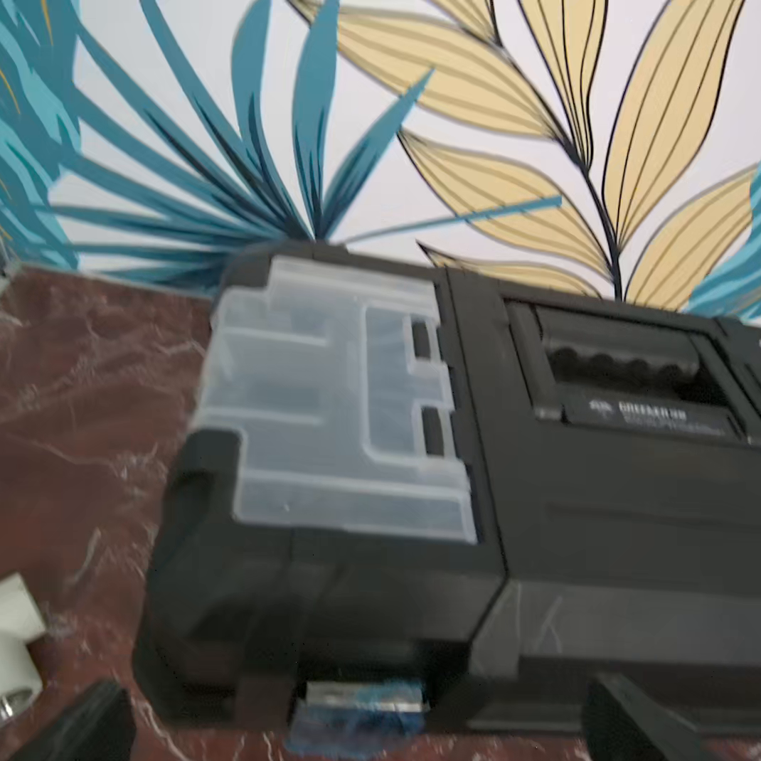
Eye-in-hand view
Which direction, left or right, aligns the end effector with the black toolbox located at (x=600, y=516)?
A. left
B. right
B. right
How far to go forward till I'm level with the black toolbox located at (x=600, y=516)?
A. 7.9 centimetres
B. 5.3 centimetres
A. 7.9 centimetres
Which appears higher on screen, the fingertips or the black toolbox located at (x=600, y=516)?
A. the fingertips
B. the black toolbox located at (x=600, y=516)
B. the black toolbox located at (x=600, y=516)
